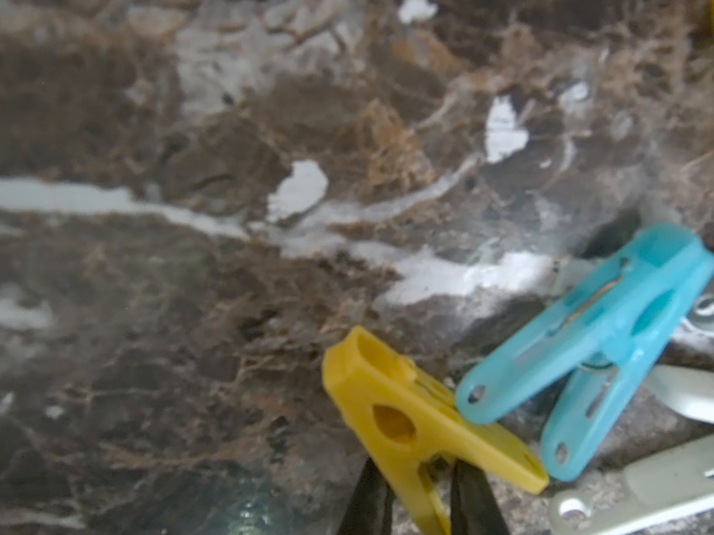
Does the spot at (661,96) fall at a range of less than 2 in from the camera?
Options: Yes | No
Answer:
No
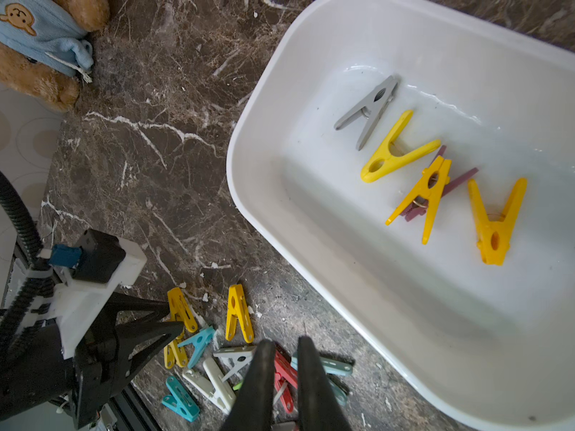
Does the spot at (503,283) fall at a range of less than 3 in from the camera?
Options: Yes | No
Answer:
No
